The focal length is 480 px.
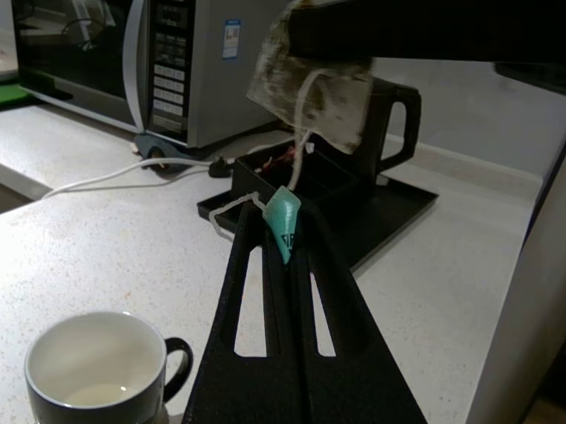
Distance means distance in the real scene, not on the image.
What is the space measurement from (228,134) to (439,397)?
0.630m

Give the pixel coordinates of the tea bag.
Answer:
[311,93]

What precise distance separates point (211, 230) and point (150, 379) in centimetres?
34.0

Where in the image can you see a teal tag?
(284, 219)

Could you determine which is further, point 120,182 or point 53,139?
point 53,139

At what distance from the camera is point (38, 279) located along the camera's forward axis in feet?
1.685

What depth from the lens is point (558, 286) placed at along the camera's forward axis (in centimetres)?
98.6

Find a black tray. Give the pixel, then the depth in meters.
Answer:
(400,207), 0.812 meters

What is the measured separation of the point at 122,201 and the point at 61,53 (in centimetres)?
41.7

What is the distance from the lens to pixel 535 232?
0.974m

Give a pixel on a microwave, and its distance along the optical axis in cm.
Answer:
(133, 56), 80.6 cm

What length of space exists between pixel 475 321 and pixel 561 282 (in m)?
0.509

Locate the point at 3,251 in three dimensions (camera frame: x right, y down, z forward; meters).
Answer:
(-0.333, 0.047, 0.547)

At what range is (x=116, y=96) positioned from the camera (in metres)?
0.889

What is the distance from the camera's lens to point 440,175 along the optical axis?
988 mm

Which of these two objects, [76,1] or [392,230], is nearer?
[392,230]

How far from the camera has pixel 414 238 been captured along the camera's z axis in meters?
0.740

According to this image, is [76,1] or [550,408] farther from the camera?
[550,408]

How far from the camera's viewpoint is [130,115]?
0.884 meters

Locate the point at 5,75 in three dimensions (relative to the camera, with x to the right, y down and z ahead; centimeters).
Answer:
(-63.6, -31.5, 106.8)

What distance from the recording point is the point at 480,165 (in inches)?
38.61

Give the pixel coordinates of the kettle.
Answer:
(393,127)
